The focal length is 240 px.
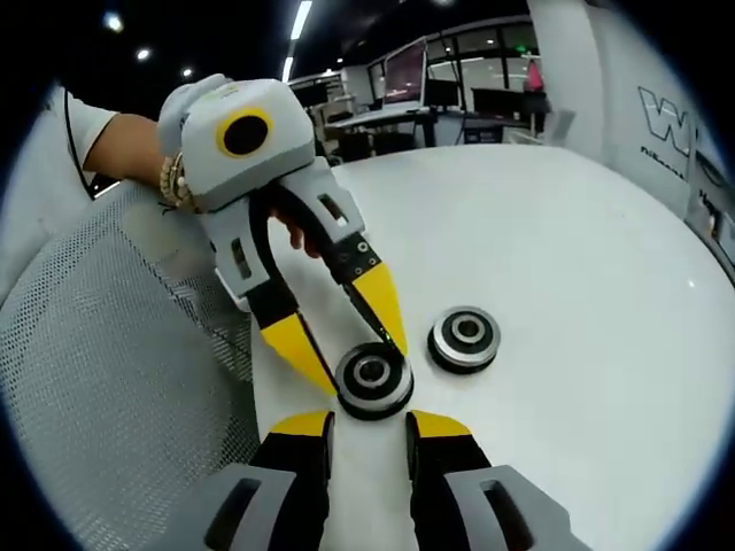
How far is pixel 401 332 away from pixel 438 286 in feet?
0.261

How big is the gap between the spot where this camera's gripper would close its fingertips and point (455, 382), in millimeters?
47

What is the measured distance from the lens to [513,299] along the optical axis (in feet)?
0.548

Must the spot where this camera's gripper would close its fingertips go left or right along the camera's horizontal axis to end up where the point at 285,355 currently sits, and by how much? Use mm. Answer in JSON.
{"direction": "left", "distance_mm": 45}

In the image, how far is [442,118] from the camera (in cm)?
154.1

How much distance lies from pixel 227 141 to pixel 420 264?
0.175 m

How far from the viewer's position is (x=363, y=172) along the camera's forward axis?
17.17 inches

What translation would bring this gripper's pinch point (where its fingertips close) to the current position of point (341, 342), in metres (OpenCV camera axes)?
(-0.024, -0.028, 0.038)

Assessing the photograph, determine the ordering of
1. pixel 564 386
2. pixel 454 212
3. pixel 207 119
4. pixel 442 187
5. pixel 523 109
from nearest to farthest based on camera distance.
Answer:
pixel 207 119
pixel 564 386
pixel 454 212
pixel 442 187
pixel 523 109

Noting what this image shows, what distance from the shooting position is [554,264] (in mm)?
186

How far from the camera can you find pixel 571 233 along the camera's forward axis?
217mm

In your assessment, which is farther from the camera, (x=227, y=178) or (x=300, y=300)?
(x=300, y=300)

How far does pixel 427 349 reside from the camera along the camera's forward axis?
0.150 m

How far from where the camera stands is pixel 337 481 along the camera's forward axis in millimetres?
98

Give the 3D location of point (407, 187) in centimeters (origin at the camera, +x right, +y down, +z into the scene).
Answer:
(5.6, -16.2, 34.8)

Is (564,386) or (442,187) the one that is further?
(442,187)

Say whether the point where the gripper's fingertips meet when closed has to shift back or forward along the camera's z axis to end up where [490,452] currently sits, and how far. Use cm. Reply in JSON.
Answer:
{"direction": "back", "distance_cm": 3.0}

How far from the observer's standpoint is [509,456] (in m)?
0.092

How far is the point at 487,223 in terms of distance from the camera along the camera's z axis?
0.248m

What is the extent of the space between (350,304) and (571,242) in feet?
0.842

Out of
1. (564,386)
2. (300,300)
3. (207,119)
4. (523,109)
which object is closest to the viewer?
(207,119)

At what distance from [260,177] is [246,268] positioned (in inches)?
2.00

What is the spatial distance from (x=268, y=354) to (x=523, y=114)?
280.6cm

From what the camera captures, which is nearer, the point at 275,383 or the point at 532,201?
the point at 275,383

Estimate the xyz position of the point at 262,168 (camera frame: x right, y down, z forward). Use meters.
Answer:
(-0.057, -0.066, 0.107)

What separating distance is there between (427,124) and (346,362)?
0.787 m

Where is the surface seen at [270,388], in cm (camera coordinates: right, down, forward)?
(-6.7, 6.4, 14.4)
